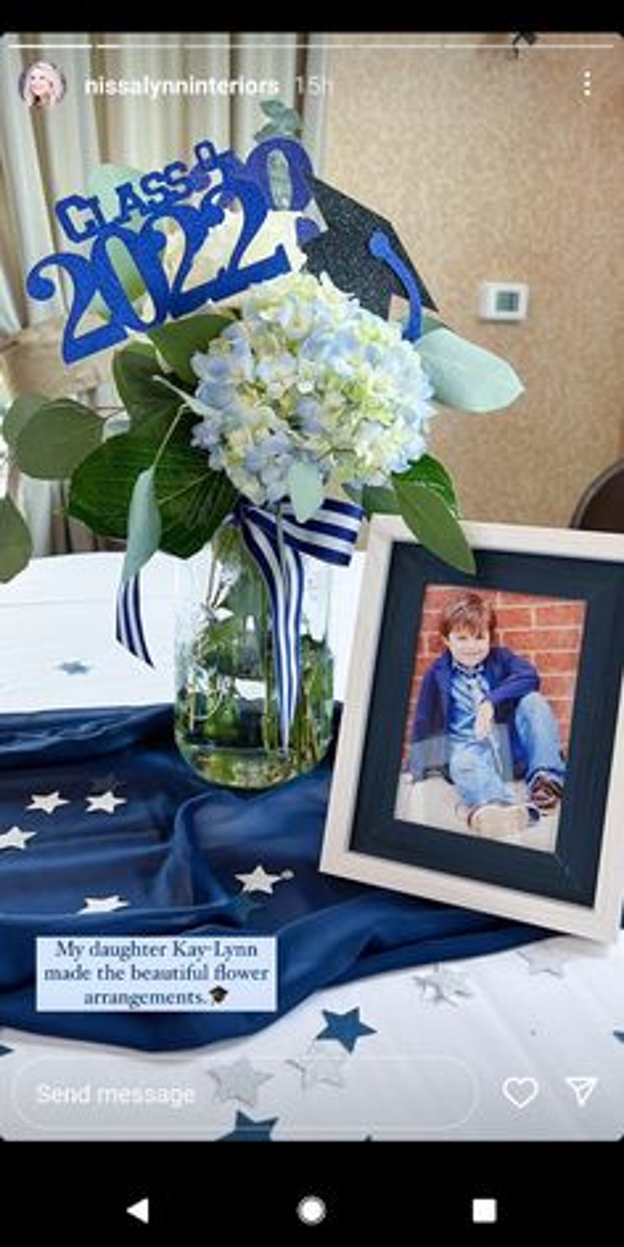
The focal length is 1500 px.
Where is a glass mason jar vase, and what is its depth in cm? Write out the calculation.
Pixel: (247, 669)
Edges: (234, 527), (257, 788)
Size in pixels = √((257 - 234)² + (788 - 527)²) = 262 px
Physical size ≈ 17.9 cm
Depth = focal length · physical size / size in pixels = 1500 · 17.9 / 262 = 102.5 cm
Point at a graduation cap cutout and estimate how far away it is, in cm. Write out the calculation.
Pixel: (363, 254)
Edges: (310, 180), (419, 320)
Size in pixels = √((419 - 310)² + (320 - 180)²) = 177 px
Physical size ≈ 10.9 cm
Depth = focal length · physical size / size in pixels = 1500 · 10.9 / 177 = 92.4 cm
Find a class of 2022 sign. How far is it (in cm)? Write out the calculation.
Pixel: (152, 241)
Edges: (40, 299), (308, 162)
Size in pixels = √((308 - 40)² + (299 - 162)²) = 301 px
Physical size ≈ 18.1 cm
Depth = focal length · physical size / size in pixels = 1500 · 18.1 / 301 = 90.2 cm
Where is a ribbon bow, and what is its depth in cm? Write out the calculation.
Pixel: (278, 579)
Edges: (152, 664), (360, 508)
Size in pixels = √((360 - 152)² + (664 - 508)²) = 260 px
Physical size ≈ 16.7 cm
Depth = focal length · physical size / size in pixels = 1500 · 16.7 / 260 = 96.3 cm
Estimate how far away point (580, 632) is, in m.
0.882
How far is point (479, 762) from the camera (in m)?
0.890
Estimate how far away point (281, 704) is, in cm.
98.9
